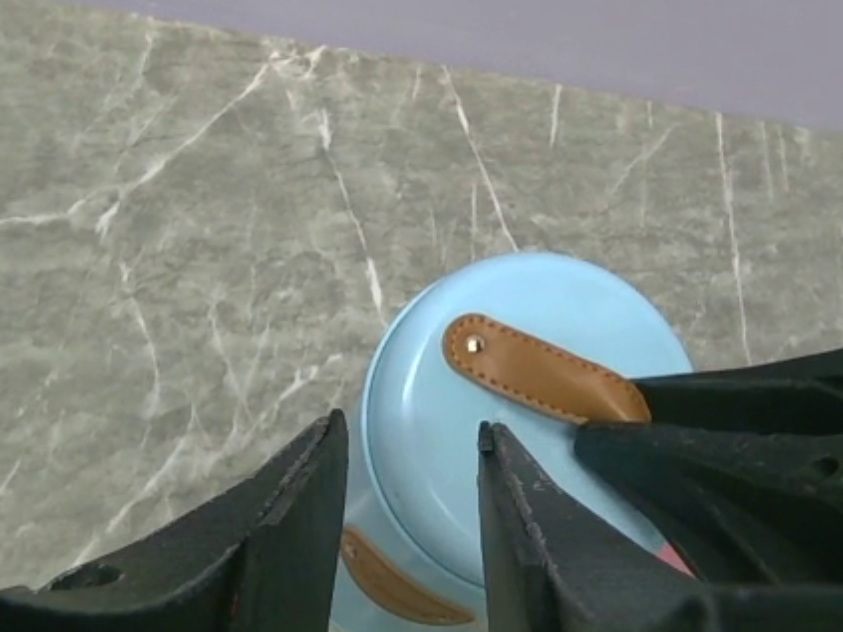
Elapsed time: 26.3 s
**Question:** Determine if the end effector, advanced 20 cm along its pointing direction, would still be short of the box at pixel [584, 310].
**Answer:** No

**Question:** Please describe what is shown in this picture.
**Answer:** Black gripper jaws are positioned around a round, light blue object with brown stitched straps, which rests on a grey marbled surface.

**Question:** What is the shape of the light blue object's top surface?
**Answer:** Round

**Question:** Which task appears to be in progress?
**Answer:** Gripping the brown strap on a light blue object

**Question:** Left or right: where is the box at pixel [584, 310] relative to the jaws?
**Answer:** Right

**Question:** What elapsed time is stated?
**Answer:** The stated elapsed time is 26.3 s.

